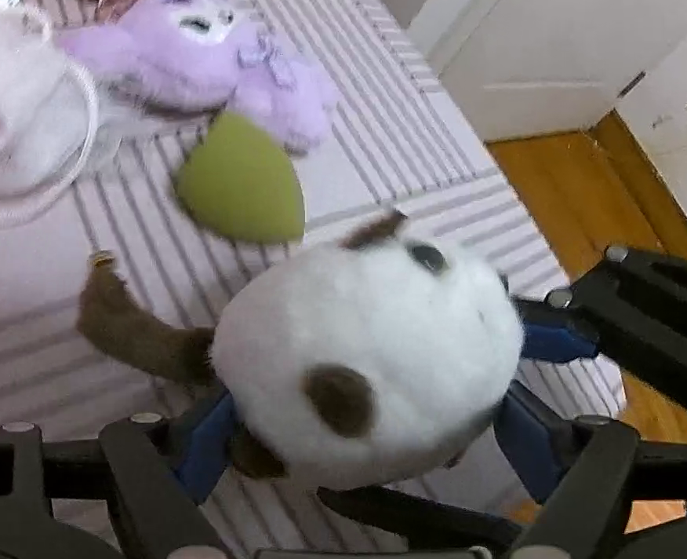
> Estimate the camera's range to the purple plush at (217, 71). I need it in metres. Round it. Number only.
0.21
> Estimate the camera's range to the green sponge at (242, 191). I need it in metres. Round it. Number only.
0.20
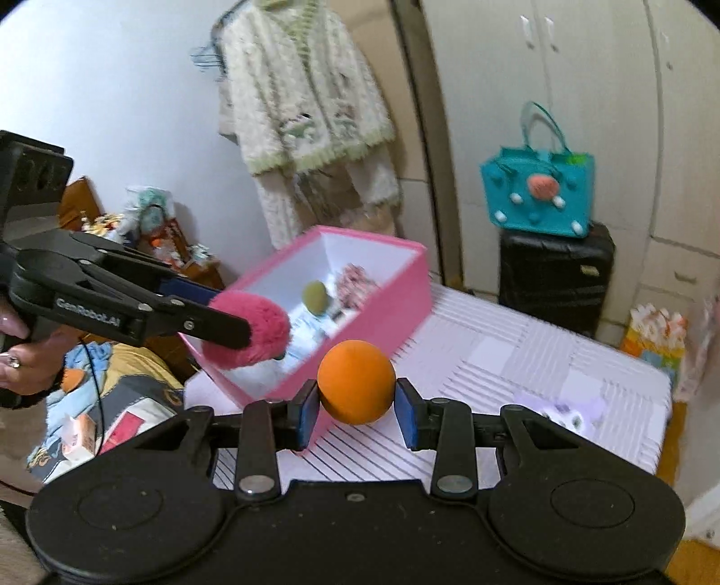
> Estimate the camera's range to the orange ball at (356, 381). I need it in metres. Round it. Number only.
0.14
> Estimate the camera's range to the table at (518, 360). I need it in metres. Round it. Number only.
0.37
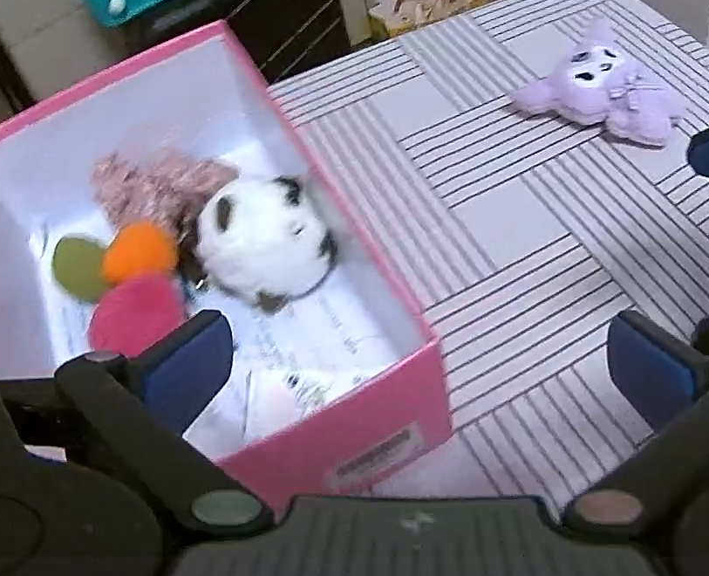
> Estimate the camera's range to the panda plush at (267, 244). I need it in metres. Round it. Number only.
0.34
> Estimate the camera's range to the striped table at (546, 205). I need it in metres. Round it. Number only.
0.39
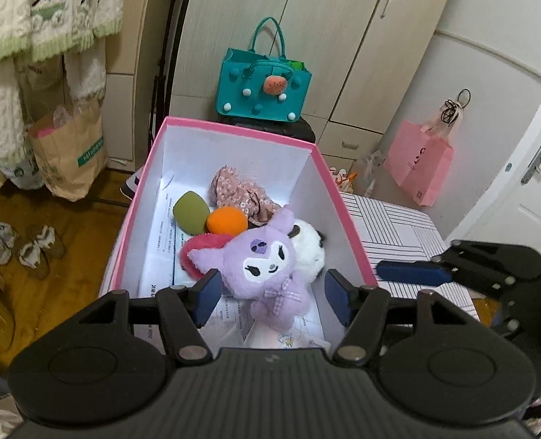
> Estimate the camera's range to the green sponge at (190, 212). I need it in metres. Round it. Number only.
0.28
> Estimate the camera's range to the purple plush doll at (263, 266). I need it in metres. Round it. Number only.
0.23
